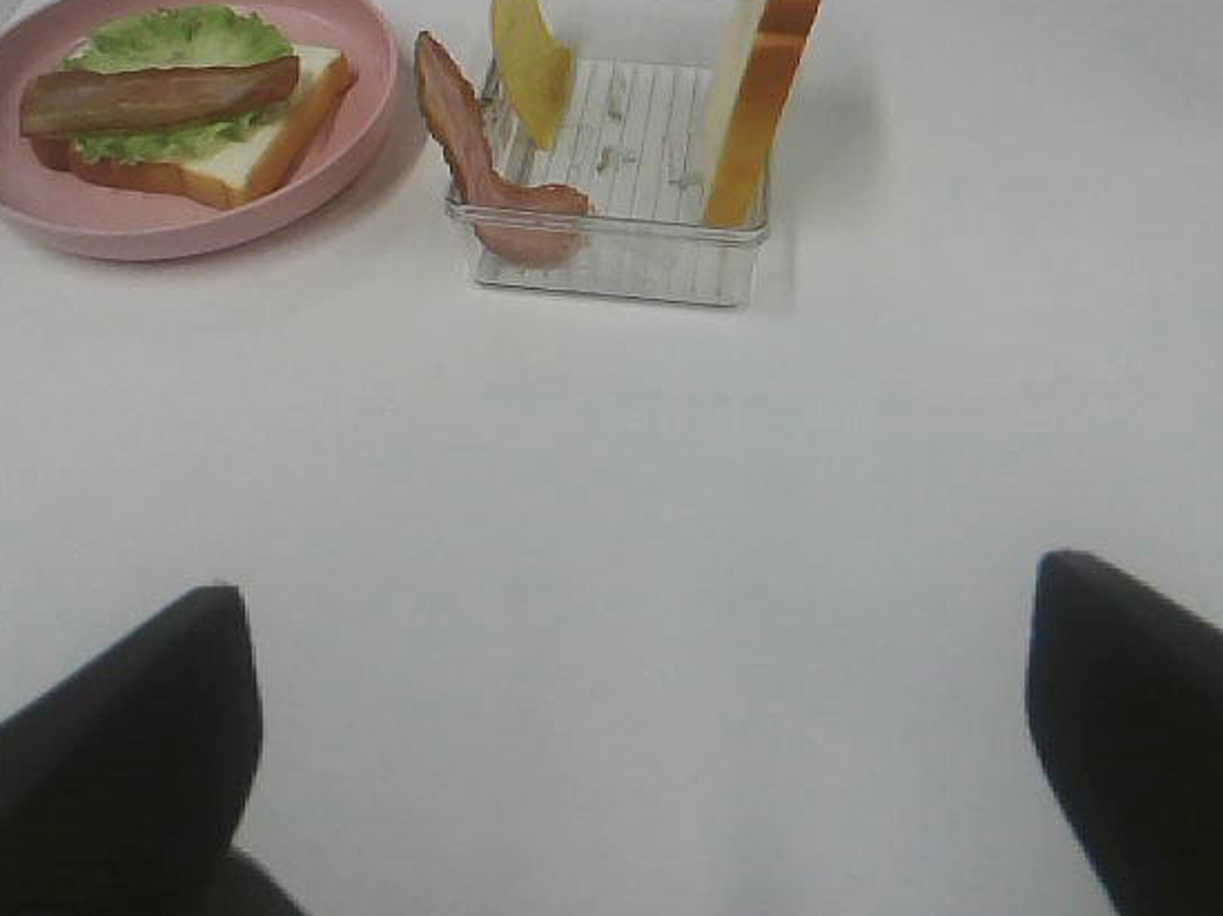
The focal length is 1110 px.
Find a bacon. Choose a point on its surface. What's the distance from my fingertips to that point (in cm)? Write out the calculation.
Where the fingertips would meet: pixel (628, 645), depth ≈ 12.0 cm
Bacon: pixel (70, 101), depth ≈ 51.6 cm
Ahead = object depth − fingertip depth = 51.6 − 12.0 = 39.6 cm
Right of the fingertips ≈ -25.6 cm
Down from the fingertips ≈ -14.8 cm
Total distance = √(ahead² + right² + down²) = √(39.6² + (-25.6)² + (-14.8)²) = 49.4 cm
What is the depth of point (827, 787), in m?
0.35
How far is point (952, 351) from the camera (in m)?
0.46
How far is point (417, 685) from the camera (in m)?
0.37
